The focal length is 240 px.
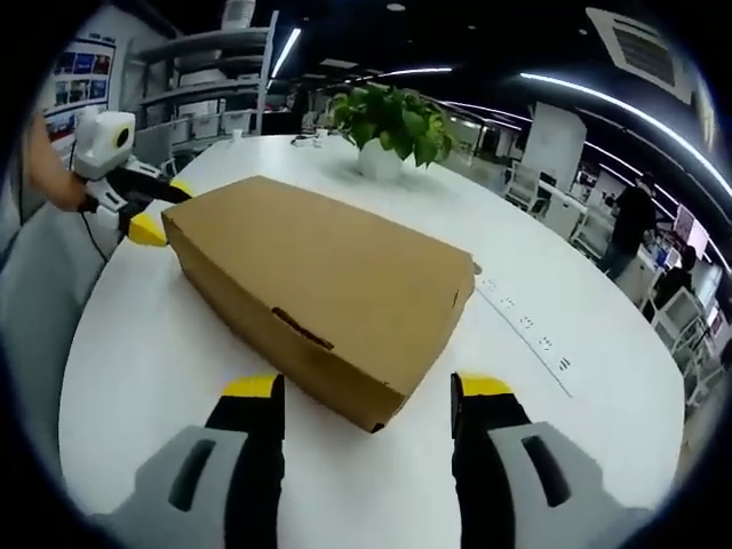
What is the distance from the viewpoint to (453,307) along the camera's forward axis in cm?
14.6

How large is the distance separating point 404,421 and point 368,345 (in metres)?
0.10

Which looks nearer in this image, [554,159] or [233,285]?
[233,285]

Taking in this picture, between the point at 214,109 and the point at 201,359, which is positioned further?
the point at 214,109

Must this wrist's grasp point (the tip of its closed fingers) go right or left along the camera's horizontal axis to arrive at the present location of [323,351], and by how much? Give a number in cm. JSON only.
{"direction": "left", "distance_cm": 3.2}

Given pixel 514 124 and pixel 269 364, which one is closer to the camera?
pixel 269 364

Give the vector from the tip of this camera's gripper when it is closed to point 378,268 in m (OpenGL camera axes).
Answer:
(-0.003, 0.057, -0.041)

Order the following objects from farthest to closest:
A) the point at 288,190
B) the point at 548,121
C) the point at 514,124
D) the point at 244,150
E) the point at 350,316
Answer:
the point at 514,124
the point at 548,121
the point at 244,150
the point at 288,190
the point at 350,316

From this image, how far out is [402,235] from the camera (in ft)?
0.70

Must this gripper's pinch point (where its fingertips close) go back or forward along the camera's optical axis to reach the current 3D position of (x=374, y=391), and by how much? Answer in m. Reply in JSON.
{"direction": "back", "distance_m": 0.023}

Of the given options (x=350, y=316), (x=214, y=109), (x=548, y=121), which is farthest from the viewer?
(x=214, y=109)

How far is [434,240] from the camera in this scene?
0.709ft

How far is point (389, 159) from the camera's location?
2.097ft

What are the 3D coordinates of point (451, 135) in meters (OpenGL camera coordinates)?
(0.247, 0.395, -0.597)

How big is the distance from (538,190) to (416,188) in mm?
2747

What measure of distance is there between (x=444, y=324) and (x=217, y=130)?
8.538 feet

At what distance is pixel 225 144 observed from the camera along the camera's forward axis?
1.09 m

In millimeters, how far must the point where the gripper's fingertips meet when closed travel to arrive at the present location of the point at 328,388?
41

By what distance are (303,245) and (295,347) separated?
0.08 metres

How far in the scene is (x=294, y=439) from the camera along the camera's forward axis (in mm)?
139

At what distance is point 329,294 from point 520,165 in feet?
11.28

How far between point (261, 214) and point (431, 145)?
0.51 metres

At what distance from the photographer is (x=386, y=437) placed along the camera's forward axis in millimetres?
151

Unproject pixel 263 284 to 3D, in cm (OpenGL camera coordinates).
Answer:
(-6.2, -0.8, -13.6)

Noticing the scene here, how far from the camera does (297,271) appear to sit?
0.496 feet

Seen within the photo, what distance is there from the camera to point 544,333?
0.26 meters

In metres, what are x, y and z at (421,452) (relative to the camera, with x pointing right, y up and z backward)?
(0.042, -0.139, -0.142)
